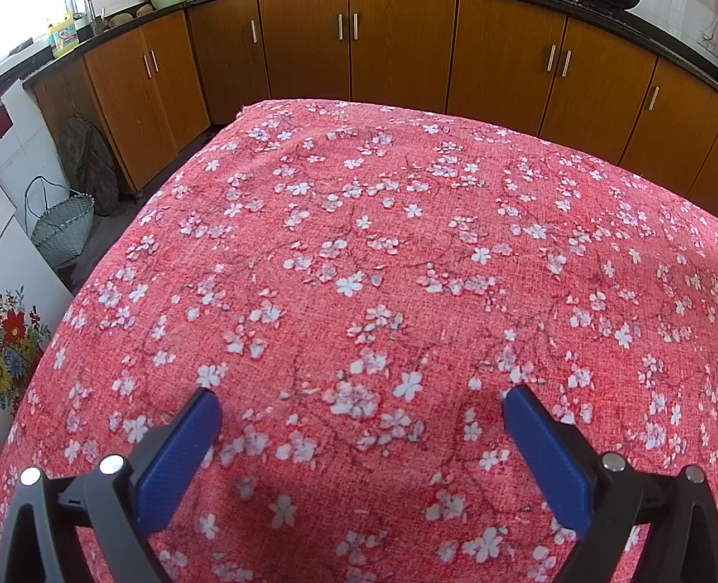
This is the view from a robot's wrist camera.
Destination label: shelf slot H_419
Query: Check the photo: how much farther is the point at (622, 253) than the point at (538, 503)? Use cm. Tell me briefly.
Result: About 6.7 cm.
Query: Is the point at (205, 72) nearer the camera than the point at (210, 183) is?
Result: No.
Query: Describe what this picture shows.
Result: A two-fingered gripper is held over a red cloth with white and pink blossoms, with brown wooden cabinets and a woven basket in the background.
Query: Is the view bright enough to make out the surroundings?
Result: Yes, the scene is lit well enough to see the surroundings clearly.
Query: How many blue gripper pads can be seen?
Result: Two.
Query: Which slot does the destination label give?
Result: The label gives shelf slot H_419.
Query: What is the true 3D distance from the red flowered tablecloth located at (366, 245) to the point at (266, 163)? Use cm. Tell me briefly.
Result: Just about 9.5 cm.
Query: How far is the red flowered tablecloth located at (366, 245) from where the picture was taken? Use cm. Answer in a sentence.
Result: It's roughly 15.5 cm from the lens.
